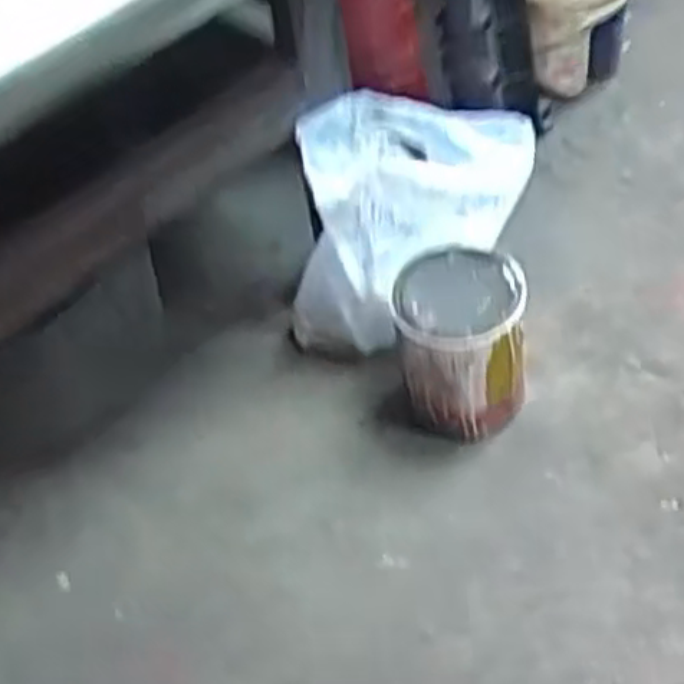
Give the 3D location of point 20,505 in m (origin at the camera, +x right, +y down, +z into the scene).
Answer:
(-0.411, 0.218, 1.374)

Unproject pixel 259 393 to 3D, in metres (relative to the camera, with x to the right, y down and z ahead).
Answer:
(-0.109, 0.075, 1.431)

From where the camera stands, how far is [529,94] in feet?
5.493

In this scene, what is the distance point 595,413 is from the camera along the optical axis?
1344 mm

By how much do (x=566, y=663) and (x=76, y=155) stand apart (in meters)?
0.789

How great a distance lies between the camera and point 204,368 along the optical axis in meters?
1.445

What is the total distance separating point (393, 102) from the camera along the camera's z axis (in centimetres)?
127.8

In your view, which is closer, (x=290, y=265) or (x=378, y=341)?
(x=378, y=341)

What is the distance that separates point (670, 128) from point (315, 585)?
3.427 feet

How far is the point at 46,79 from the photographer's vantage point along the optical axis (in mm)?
1039

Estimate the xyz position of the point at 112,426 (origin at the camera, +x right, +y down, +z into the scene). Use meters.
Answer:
(-0.300, 0.117, 1.402)

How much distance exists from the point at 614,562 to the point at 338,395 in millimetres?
462

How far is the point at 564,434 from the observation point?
1.319 m

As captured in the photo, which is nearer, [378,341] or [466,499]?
[466,499]

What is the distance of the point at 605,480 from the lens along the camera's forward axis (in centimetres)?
127.3

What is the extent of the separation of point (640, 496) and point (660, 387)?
0.199 meters

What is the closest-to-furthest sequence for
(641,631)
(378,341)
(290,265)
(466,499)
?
1. (641,631)
2. (466,499)
3. (378,341)
4. (290,265)

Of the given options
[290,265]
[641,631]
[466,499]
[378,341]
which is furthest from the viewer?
[290,265]

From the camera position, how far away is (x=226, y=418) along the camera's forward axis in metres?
1.394

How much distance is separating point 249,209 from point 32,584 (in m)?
0.632

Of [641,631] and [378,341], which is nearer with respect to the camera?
[641,631]

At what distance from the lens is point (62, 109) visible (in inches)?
42.35

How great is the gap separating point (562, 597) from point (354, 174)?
0.597 m
